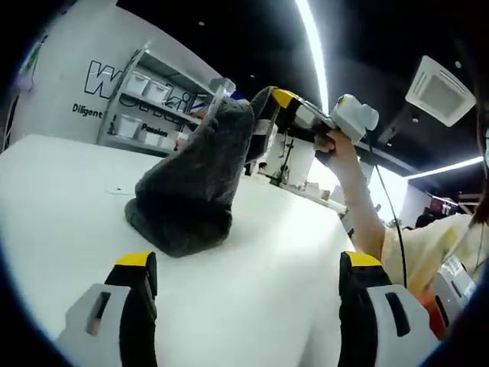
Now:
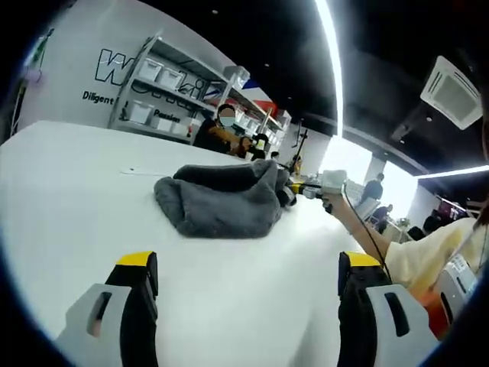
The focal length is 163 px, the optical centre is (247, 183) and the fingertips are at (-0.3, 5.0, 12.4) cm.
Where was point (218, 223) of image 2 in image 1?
[199, 236]
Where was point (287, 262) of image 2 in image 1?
[283, 267]
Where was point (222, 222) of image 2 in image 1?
[204, 234]
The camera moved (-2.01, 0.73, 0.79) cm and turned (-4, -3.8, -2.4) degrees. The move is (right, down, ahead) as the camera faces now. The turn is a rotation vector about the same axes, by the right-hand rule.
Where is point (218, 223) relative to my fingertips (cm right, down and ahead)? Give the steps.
Match in image 1: (199, 236)
Lens distortion: too large to triangulate
Depth by eye ~ 22.5 cm
Right of the camera ~ -4.2 cm
Down from the camera ~ 5.7 cm
From the fingertips = (right, down, depth) - fingertips = (-4.2, 5.7, 22.5) - (-0.3, 5.0, 12.4) = (-3.9, 0.7, 10.1) cm
Would the fingertips close on that exact spot? no
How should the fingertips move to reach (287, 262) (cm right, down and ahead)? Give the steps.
Match in image 1: (283, 267)
Lens distortion: too large to triangulate
Depth by eye ~ 22.6 cm
Right of the camera ~ 6.3 cm
Down from the camera ~ 12.3 cm
From the fingertips = (right, down, depth) - fingertips = (6.3, 12.3, 22.6) - (-0.3, 5.0, 12.4) = (6.6, 7.3, 10.2) cm
Would the fingertips close on that exact spot? no
